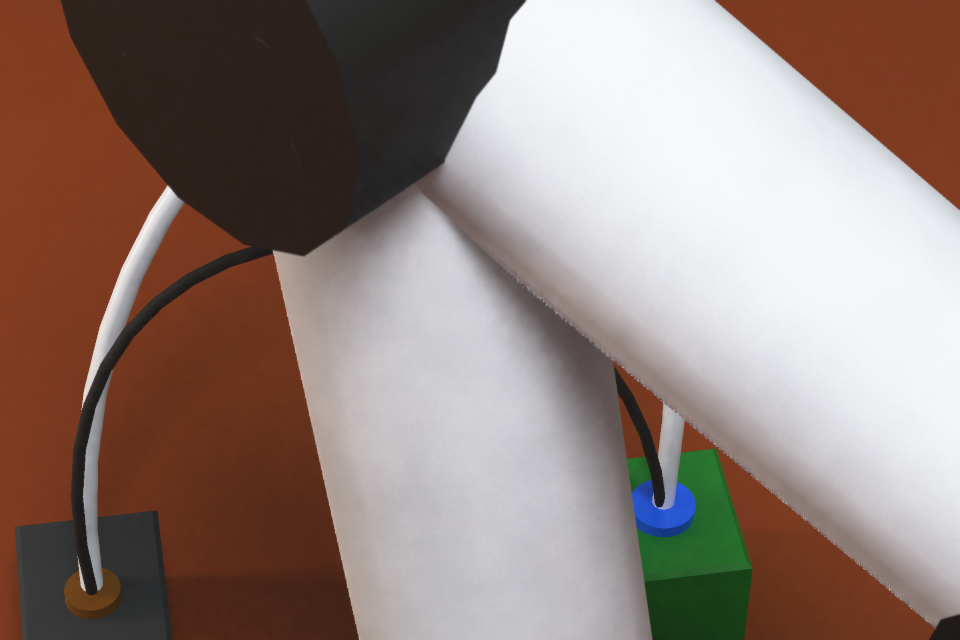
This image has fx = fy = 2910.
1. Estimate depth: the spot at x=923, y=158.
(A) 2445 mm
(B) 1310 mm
(B)
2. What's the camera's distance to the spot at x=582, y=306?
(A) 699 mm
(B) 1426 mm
(A)
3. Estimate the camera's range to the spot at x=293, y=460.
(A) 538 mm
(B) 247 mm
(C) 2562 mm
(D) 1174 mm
(D)
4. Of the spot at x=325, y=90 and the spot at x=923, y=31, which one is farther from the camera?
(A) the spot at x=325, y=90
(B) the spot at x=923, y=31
(B)
